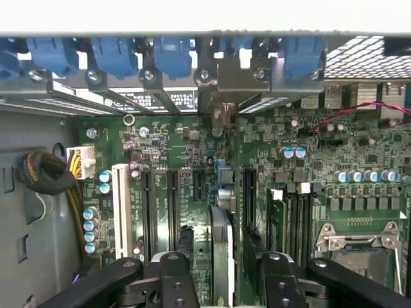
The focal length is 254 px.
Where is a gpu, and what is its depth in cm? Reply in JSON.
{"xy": [221, 256], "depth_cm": 13.8}
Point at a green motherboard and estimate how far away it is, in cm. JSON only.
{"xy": [193, 154], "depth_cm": 20.4}
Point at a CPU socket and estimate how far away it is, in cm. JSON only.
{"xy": [360, 249], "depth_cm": 21.3}
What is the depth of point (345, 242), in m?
0.211
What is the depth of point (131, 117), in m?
0.200
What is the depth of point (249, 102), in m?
0.128
